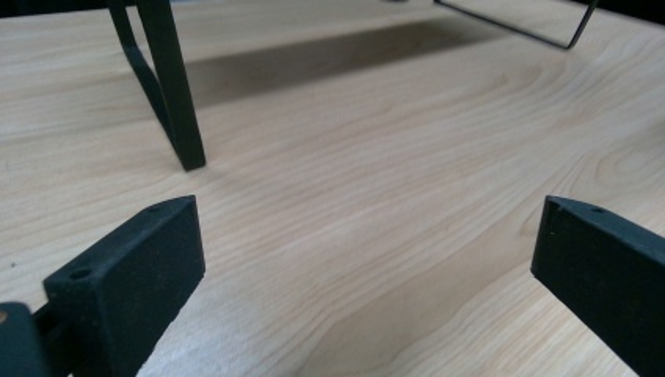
[request] For this image, is the camera closer to the spot at pixel (294,41) or not, when compared with the spot at pixel (496,151)? (yes/no)
[reply] No.
[request] Which is more close to camera, the spot at pixel (521,124) or the spot at pixel (406,225)? Use a full sentence.
[reply] Comparing the spot at pixel (521,124) and the spot at pixel (406,225), the smaller distance from the camera belongs to the spot at pixel (406,225).
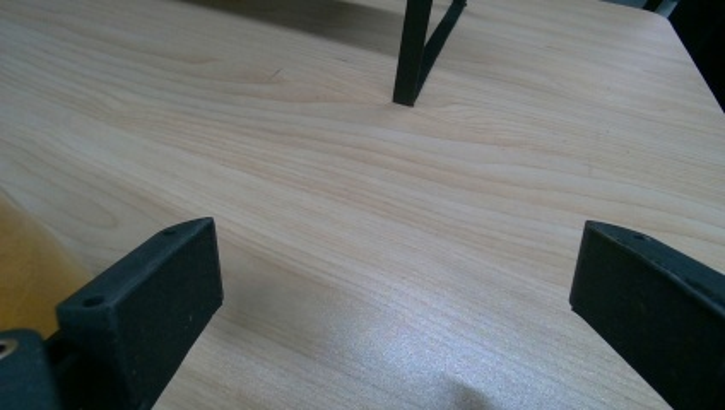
[request] For this image, is the camera closer to the spot at pixel (590,57) or not, when compared with the spot at pixel (505,240)? (yes/no)
[reply] No.
[request] Which is more close to camera, the spot at pixel (518,72) or the spot at pixel (308,207)? Use a full sentence.
[reply] Comparing the spot at pixel (518,72) and the spot at pixel (308,207), the smaller distance from the camera belongs to the spot at pixel (308,207).
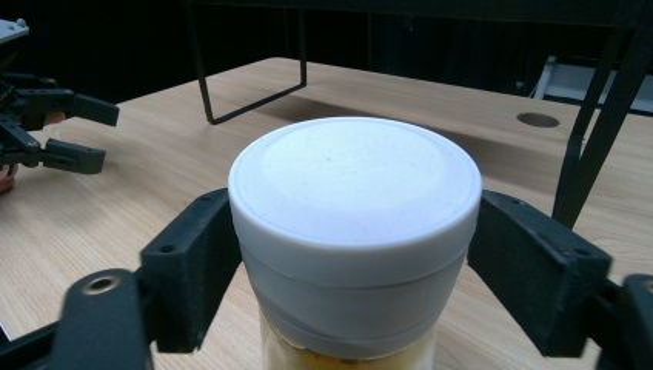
[request] For this image, is the camera closer to the spot at pixel (498,347) or not, when compared with the spot at pixel (314,187)? (yes/no)
[reply] No.
[request] Which is more close to camera, the spot at pixel (79,111) or the spot at pixel (50,269)? Use a full sentence.
[reply] Comparing the spot at pixel (79,111) and the spot at pixel (50,269), the smaller distance from the camera belongs to the spot at pixel (50,269).
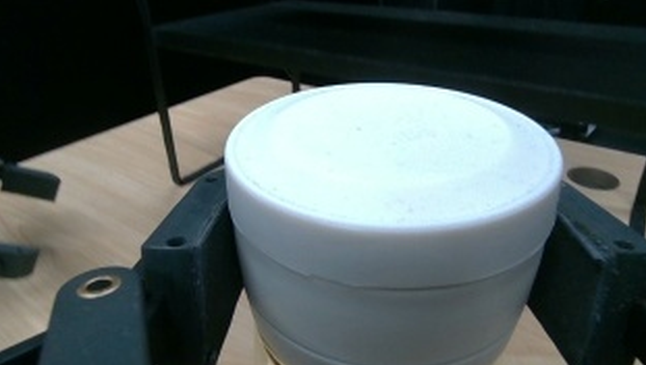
[request] For this image, is the camera closer to the spot at pixel (547,343) or not, when compared with the spot at pixel (449,339)? (yes/no)
[reply] No.
[request] Which is more close to camera, the spot at pixel (335,9) or the spot at pixel (414,152)? Use a full sentence.
[reply] Comparing the spot at pixel (335,9) and the spot at pixel (414,152), the smaller distance from the camera belongs to the spot at pixel (414,152).
